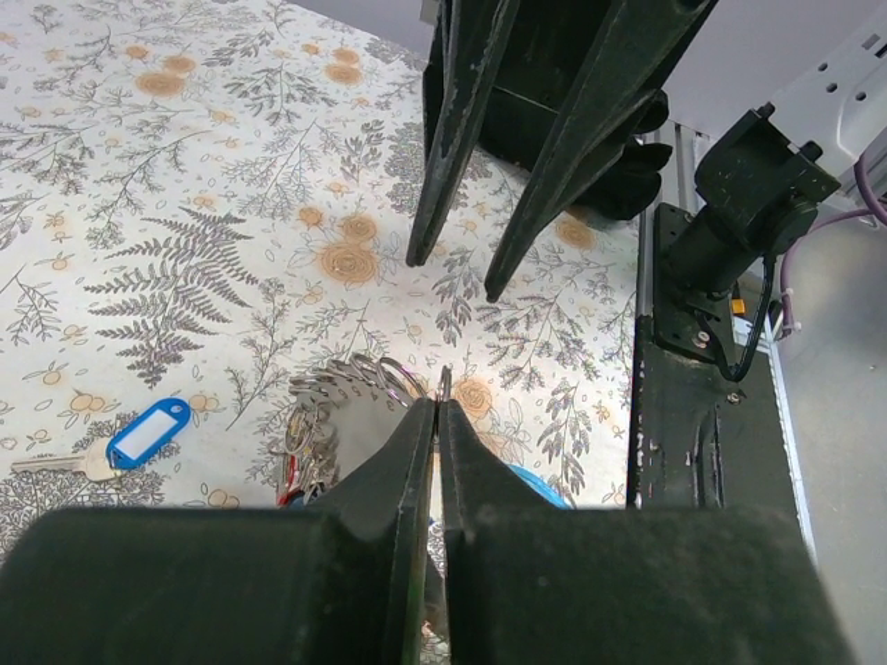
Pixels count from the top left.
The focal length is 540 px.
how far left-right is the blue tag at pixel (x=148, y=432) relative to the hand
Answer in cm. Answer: left: 15.9
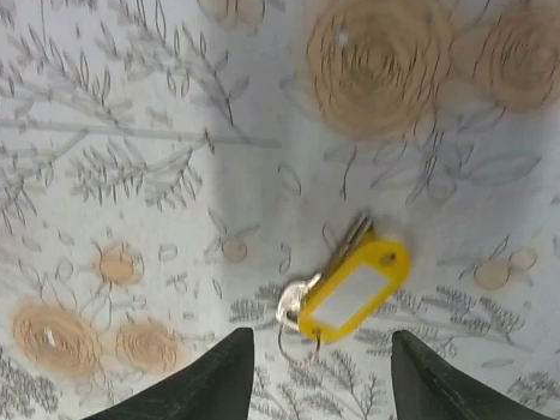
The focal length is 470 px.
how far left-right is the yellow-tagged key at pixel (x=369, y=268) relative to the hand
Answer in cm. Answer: right: 1.6
